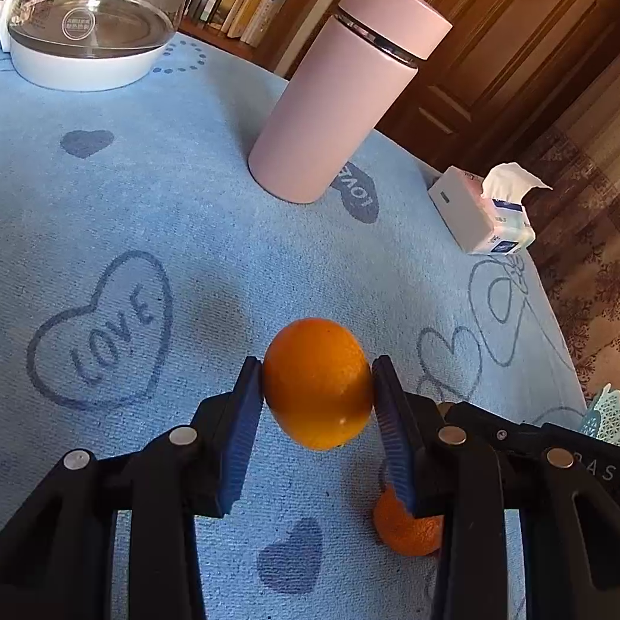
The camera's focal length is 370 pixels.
Would a ruler show the large orange located at (315, 374) as wider than 0.75 inches? Yes or no? Yes
Which sits closer to the camera, the large orange located at (315, 374) or the pink flask located at (382, 31), in this frame? The large orange
Could you tell me how far apart the tissue pack located at (481, 221) and the pink flask located at (382, 31) really are? A rough figure will do. 9 inches
